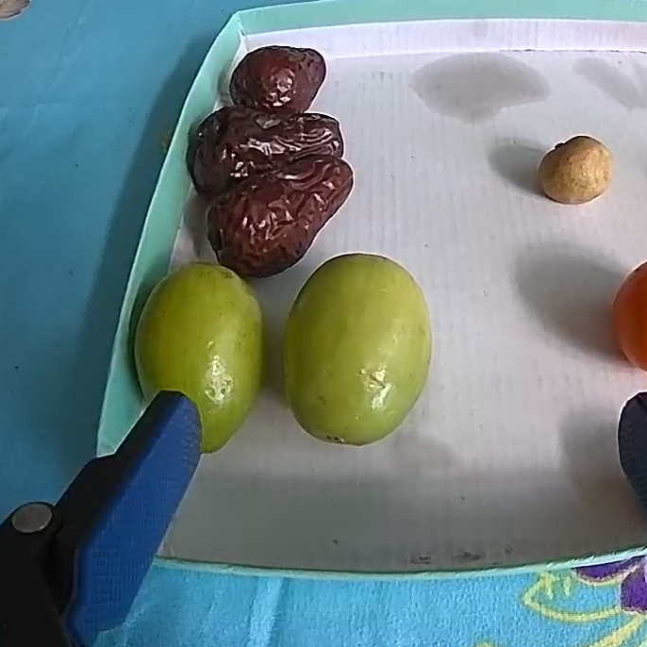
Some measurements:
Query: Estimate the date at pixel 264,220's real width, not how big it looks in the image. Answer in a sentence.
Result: I'd put it at 0.028m.
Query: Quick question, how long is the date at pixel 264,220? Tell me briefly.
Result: 0.050m.
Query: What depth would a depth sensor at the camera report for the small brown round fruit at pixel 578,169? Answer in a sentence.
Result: The camera is 0.191m from the small brown round fruit at pixel 578,169.
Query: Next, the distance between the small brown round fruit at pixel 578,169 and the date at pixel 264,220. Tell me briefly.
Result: Somewhere around 0.105m.
